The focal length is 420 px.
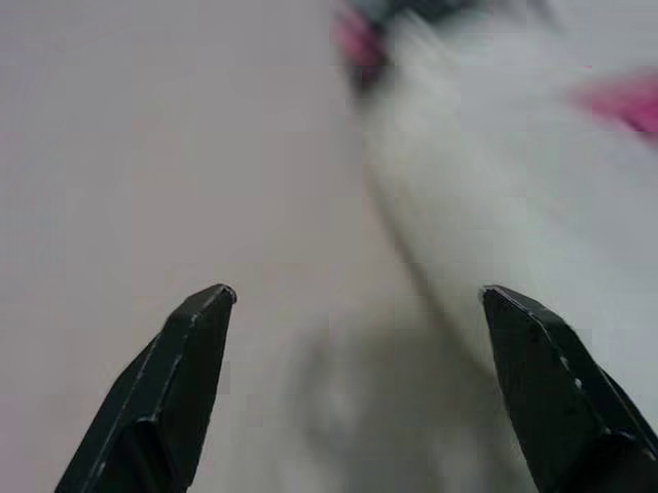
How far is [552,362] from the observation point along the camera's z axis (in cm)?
7.7

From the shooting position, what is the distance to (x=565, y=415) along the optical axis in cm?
7.3

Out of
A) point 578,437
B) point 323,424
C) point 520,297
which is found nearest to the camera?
point 578,437

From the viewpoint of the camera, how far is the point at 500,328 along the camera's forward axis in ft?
0.334

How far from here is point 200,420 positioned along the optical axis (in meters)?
0.084

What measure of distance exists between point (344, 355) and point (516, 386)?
16.1 cm

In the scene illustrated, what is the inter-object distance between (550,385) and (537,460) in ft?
0.053

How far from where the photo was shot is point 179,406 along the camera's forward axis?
0.074 metres

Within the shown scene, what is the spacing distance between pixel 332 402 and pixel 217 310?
6.22 inches

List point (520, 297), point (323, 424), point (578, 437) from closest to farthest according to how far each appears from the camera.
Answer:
point (578, 437), point (520, 297), point (323, 424)

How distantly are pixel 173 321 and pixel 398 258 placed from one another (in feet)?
0.642

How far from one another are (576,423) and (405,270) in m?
0.190

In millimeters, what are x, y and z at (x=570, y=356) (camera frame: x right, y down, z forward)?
(43, 21, 75)

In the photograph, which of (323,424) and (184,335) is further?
(323,424)

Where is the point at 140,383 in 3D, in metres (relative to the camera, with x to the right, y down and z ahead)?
(-0.032, 0.024, 0.071)

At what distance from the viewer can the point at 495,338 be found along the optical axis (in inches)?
4.17

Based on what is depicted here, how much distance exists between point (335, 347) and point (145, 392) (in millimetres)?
186

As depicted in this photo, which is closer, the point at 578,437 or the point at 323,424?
the point at 578,437

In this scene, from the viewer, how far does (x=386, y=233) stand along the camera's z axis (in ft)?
0.900

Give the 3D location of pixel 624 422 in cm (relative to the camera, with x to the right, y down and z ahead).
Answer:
(4.6, 2.8, 6.4)

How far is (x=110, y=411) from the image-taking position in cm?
6.7

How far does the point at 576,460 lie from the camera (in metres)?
0.070
